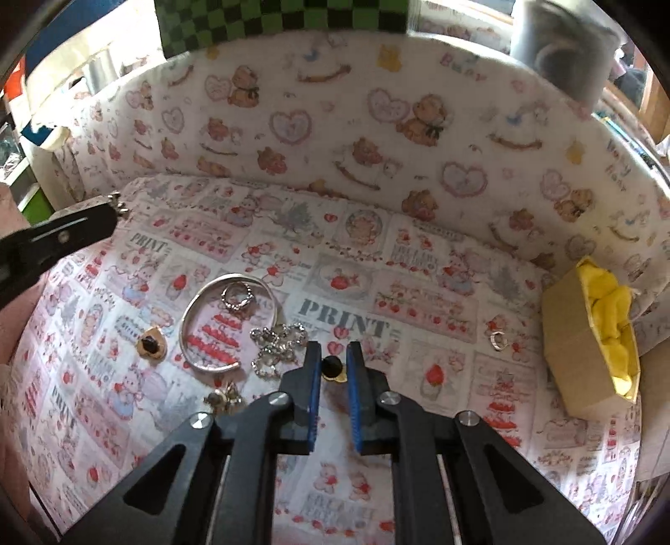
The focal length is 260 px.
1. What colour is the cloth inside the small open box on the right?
The cloth inside the box is yellow.
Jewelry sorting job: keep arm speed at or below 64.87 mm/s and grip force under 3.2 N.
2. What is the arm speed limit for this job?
64.87 mm/s
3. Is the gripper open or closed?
Slightly open
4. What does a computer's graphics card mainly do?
It processes and produces the images shown on the screen.
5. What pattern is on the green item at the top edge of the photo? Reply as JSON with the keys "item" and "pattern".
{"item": "green item at the top edge", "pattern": "checkered"}
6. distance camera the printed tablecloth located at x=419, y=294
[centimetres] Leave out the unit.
15.9
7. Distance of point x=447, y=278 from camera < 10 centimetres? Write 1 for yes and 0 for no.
0
